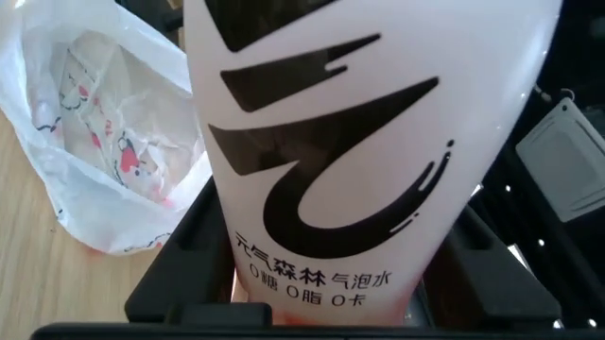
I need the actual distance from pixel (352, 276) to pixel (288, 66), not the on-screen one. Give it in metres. 0.048m.
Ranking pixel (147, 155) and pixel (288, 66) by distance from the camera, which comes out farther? Pixel (147, 155).
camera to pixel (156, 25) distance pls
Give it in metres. 0.609m.
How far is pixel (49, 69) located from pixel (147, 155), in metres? 0.175m.
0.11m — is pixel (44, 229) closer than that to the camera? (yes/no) No.
